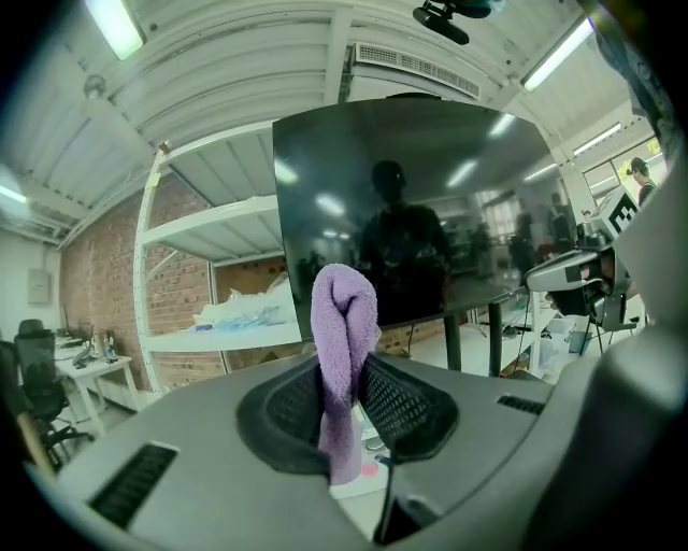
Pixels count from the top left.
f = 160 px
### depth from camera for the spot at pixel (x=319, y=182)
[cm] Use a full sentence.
Looking through the camera, the spot at pixel (x=319, y=182) is about 40.8 cm away.

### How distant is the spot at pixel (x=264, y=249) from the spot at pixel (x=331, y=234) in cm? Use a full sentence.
Taking depth into account, the spot at pixel (x=331, y=234) and the spot at pixel (x=264, y=249) are 73.3 cm apart.

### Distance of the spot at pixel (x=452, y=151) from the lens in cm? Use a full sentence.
In camera coordinates, the spot at pixel (x=452, y=151) has a depth of 38.6 cm.

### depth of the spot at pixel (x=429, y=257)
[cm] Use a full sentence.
From where the picture was taken, the spot at pixel (x=429, y=257) is about 39.9 cm away.

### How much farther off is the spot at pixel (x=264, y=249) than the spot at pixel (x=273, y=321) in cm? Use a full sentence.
The front-to-back separation from the spot at pixel (x=273, y=321) back to the spot at pixel (x=264, y=249) is 47.3 cm.

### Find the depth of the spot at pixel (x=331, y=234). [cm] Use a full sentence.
The camera sees the spot at pixel (x=331, y=234) at a depth of 40.9 cm.

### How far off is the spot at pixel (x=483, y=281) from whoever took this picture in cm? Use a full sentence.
Measured from the camera, the spot at pixel (x=483, y=281) is 39.2 cm away.

